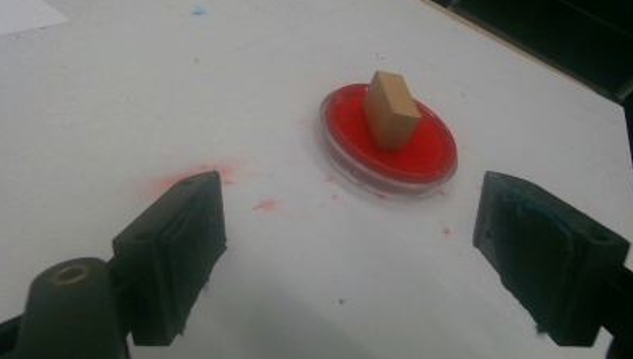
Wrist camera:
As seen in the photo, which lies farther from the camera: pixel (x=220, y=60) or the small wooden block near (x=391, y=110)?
Pixel (x=220, y=60).
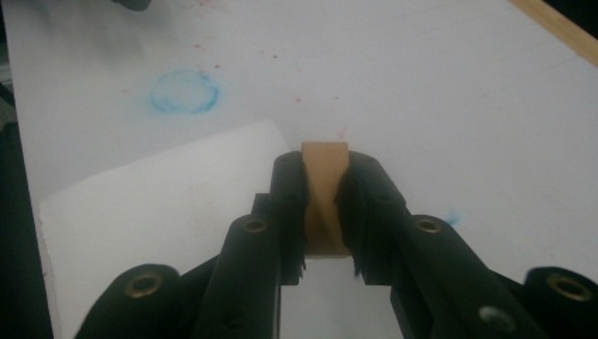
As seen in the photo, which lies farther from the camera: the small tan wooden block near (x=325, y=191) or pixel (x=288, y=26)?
Pixel (x=288, y=26).
